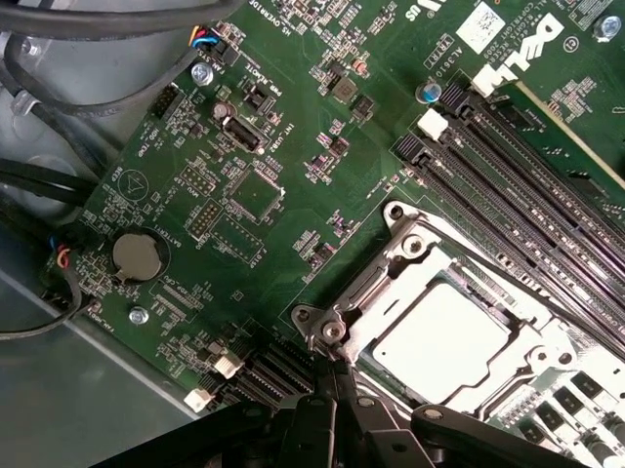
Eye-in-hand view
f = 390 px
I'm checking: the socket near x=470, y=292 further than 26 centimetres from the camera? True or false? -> False
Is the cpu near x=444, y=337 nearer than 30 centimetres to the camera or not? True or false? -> True
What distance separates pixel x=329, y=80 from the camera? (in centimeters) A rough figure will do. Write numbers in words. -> Fourteen centimetres
